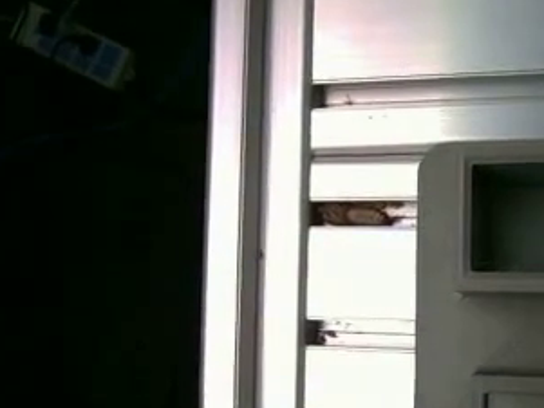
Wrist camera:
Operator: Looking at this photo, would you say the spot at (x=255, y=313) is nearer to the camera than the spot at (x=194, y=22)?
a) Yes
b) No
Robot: a
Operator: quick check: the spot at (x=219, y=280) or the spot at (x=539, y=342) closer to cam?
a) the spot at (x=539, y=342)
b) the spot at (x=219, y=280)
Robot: a
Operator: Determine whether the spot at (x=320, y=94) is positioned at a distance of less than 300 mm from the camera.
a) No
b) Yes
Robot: b
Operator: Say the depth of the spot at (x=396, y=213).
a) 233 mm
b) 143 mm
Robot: a
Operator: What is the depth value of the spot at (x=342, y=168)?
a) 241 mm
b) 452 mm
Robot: a
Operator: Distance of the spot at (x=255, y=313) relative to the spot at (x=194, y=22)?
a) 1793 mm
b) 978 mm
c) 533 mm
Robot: b
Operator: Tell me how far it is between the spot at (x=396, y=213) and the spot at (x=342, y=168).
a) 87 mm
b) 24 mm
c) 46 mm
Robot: b
